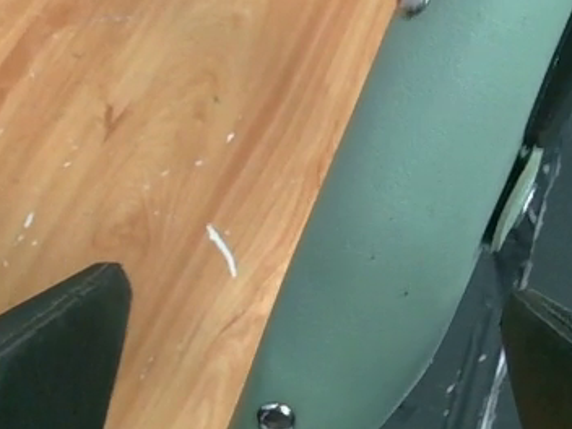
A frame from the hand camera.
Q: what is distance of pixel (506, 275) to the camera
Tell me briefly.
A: Pixel (506, 275) appears at a camera distance of 0.45m.
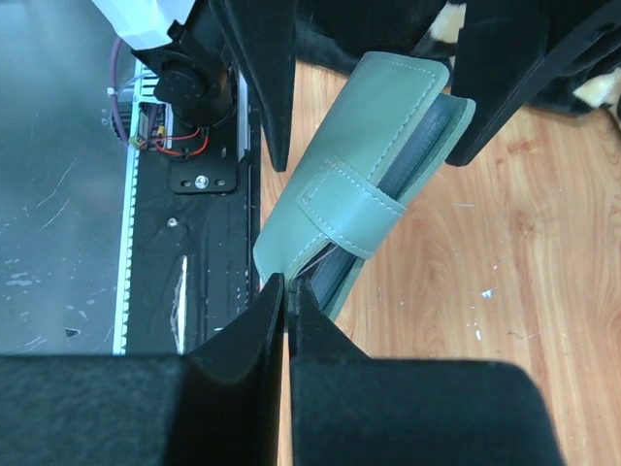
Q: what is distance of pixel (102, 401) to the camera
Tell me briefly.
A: Pixel (102, 401) appears at a camera distance of 0.03m.
